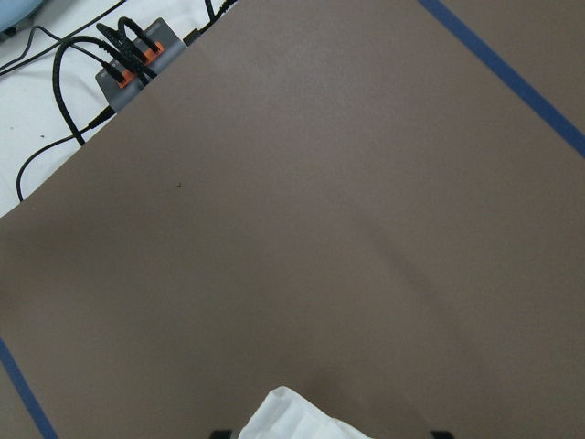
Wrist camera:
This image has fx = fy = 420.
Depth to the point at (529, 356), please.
24.8cm

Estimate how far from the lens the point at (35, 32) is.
47.8cm

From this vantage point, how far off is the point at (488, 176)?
26.7cm

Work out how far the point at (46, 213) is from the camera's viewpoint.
32.5cm

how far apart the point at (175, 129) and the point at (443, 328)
23.0cm

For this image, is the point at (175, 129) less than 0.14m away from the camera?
no

